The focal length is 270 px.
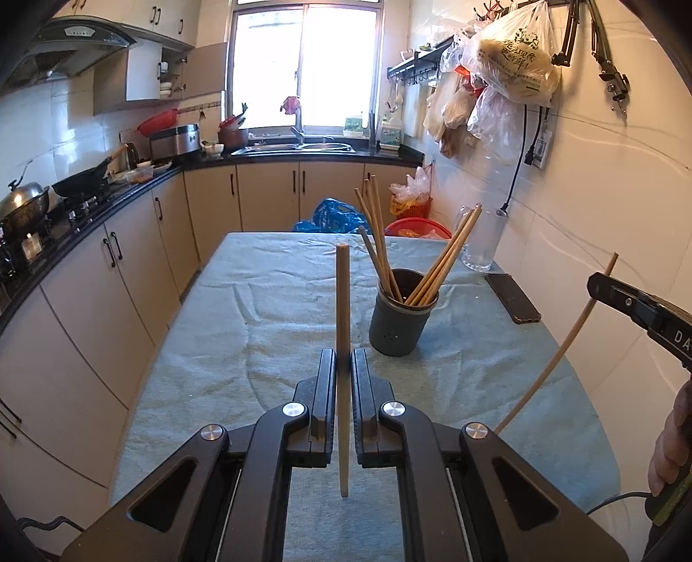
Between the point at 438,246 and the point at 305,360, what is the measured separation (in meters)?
0.488

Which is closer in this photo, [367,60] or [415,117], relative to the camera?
[415,117]

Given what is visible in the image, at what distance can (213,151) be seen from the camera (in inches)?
54.09

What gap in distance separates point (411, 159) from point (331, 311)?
132.6 centimetres

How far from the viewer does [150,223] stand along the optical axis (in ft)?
3.358

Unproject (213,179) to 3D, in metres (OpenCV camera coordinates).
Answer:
(-0.774, -0.642, 1.344)

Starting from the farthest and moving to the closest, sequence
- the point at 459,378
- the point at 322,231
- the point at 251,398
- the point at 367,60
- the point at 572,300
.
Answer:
the point at 367,60 > the point at 322,231 > the point at 572,300 > the point at 459,378 > the point at 251,398

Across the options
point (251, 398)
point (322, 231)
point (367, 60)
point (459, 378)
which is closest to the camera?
point (251, 398)

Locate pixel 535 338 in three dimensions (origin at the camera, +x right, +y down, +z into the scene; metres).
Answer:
(0.371, 0.098, 0.411)

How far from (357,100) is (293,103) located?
0.553m

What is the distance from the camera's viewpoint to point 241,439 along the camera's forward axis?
0.067 m

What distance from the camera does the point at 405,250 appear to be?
63.4cm

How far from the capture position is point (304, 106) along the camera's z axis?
1649 millimetres

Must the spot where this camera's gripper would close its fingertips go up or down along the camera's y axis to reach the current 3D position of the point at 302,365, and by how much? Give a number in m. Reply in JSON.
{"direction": "down", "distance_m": 0.069}

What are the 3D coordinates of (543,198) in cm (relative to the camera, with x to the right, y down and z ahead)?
(54.9, -24.6, 54.7)

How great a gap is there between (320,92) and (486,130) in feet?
5.019

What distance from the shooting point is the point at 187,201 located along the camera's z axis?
1.393 metres

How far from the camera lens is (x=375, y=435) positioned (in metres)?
0.070

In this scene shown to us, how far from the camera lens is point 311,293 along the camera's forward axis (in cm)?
47.3

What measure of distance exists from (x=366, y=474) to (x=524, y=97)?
84.1 cm

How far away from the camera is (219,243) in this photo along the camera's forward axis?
5.271 feet

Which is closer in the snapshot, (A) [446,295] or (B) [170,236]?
(A) [446,295]

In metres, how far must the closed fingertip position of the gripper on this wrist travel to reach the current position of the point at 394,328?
0.220

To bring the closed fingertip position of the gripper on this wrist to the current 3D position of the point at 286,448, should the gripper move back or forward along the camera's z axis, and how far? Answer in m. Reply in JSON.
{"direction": "back", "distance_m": 0.064}

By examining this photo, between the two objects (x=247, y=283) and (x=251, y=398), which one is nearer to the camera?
(x=251, y=398)

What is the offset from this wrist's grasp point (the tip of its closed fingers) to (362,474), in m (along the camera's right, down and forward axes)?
(0.020, 0.162, 0.101)

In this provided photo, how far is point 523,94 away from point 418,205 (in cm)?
87.8
